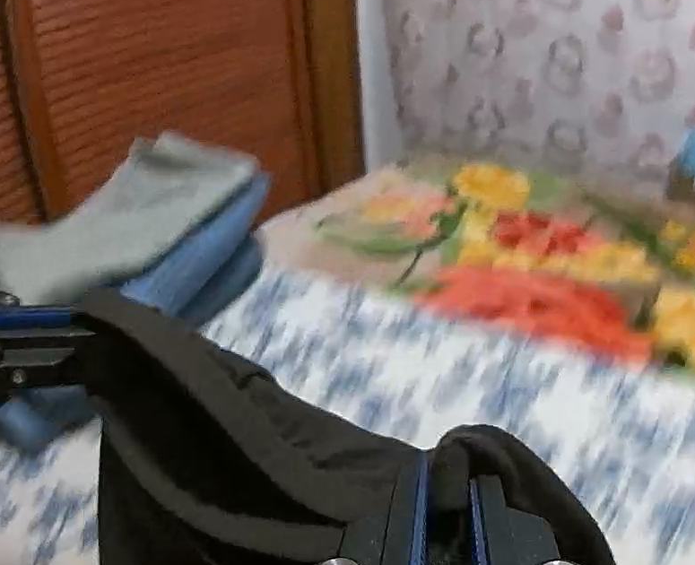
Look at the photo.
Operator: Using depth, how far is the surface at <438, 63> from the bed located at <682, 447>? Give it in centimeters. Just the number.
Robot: 209.0
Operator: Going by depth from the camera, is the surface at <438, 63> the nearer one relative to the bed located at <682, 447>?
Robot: No
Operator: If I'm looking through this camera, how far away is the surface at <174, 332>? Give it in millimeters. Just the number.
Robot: 161
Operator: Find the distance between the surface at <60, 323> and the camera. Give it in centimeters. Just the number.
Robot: 16.7
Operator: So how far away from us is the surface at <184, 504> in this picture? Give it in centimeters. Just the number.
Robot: 14.5
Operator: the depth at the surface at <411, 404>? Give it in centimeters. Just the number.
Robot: 34.9
